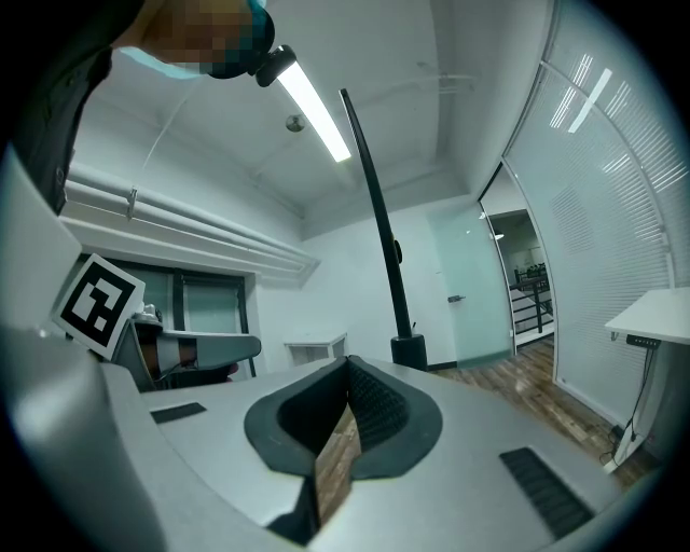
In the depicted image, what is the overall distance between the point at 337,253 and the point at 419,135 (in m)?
2.500

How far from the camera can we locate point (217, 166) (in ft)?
5.321

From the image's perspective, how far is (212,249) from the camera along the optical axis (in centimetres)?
159.4

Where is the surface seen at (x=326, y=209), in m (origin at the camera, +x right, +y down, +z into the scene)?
(-0.405, -1.360, 3.150)

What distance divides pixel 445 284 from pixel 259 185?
3257mm

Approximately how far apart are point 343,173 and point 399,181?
40.34 inches

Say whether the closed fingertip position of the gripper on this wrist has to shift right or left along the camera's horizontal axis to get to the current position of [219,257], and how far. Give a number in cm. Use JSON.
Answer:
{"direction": "left", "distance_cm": 151.7}

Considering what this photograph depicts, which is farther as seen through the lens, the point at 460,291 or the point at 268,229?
the point at 268,229

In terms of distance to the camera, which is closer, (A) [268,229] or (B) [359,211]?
(A) [268,229]

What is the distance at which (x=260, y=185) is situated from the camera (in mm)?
2285

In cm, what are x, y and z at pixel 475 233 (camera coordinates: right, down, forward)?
(192.7, -64.3, 200.2)

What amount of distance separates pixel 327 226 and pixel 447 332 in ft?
9.004

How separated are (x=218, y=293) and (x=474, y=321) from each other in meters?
3.551

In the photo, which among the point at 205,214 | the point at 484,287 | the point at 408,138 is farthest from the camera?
the point at 408,138

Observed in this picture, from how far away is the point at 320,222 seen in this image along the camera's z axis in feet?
10.340

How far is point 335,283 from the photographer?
2789mm

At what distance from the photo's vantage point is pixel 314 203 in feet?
10.751

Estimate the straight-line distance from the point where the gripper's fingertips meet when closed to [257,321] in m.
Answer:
2.318

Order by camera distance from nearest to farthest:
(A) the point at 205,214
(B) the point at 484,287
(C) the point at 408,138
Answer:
(A) the point at 205,214 < (B) the point at 484,287 < (C) the point at 408,138

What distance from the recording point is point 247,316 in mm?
2090

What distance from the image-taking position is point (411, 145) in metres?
2.261

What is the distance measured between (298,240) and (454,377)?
3.443m

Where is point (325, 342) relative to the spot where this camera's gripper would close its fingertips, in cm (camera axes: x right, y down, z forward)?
(-27.5, 82.7, 197.7)

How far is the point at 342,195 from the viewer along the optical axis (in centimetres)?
304.4

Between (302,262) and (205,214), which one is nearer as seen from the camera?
(205,214)

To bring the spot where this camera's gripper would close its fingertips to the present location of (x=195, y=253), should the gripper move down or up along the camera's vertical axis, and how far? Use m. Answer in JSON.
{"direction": "up", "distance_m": 0.304}

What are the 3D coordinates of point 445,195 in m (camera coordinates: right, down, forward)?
(1.649, -1.342, 2.288)
